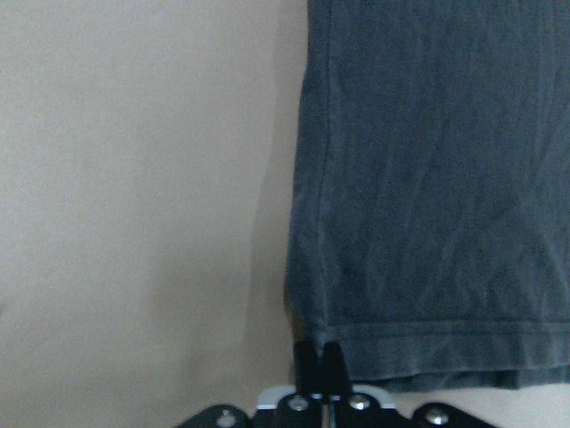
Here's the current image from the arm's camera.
Check whether the distance from the camera to the spot at pixel 389,118 is below 4 in. (Y/N)
Answer: N
what depth is the spot at pixel 331,218 at
Answer in a sentence.
Answer: The camera is 7.2 in from the spot at pixel 331,218.
3 in — is the spot at pixel 92,320 closer than that to the camera? (Y/N)
Answer: N
What's the range from the camera to the spot at pixel 245,303? Tell me briefly.
Answer: Roughly 6.9 in from the viewpoint.
